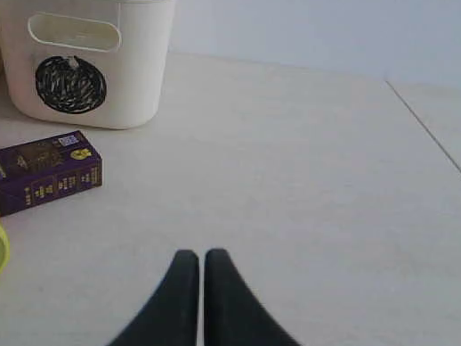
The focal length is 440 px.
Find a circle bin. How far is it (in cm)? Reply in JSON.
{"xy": [83, 31], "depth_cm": 42.6}
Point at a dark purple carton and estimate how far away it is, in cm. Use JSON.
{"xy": [32, 174], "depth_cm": 34.7}
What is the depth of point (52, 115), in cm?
45.4
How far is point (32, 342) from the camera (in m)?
0.27
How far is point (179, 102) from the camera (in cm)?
54.2
